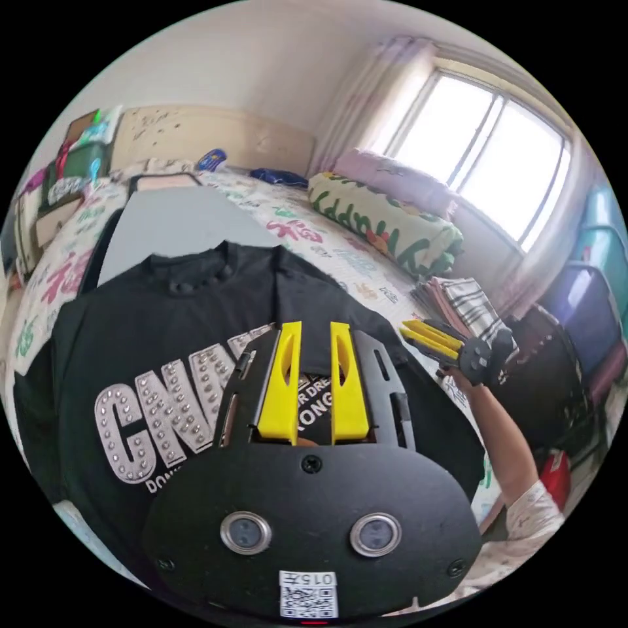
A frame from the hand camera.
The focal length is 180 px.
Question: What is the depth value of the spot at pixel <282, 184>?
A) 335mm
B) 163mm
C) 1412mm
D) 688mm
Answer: C) 1412mm

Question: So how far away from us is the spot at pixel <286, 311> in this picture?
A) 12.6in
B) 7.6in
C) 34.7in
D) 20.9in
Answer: A) 12.6in

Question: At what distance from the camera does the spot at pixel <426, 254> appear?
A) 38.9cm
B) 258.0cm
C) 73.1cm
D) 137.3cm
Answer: C) 73.1cm

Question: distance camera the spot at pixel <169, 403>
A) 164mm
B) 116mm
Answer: A) 164mm

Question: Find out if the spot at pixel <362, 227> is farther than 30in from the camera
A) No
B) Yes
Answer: B) Yes

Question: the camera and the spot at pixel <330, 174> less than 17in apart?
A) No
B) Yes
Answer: A) No

